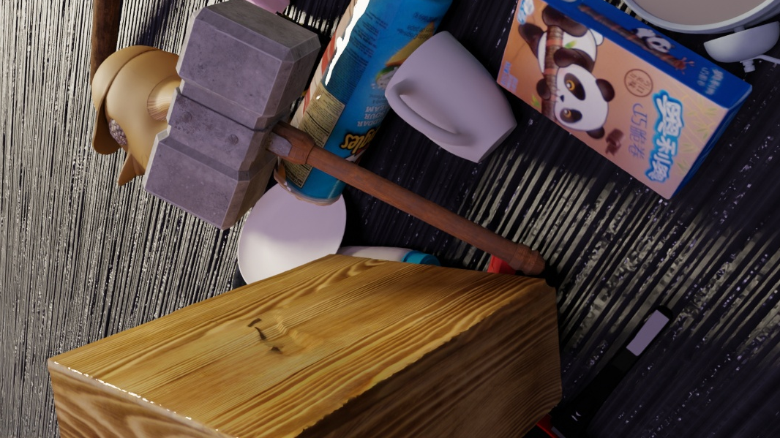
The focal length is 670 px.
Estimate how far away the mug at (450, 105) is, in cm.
51.2
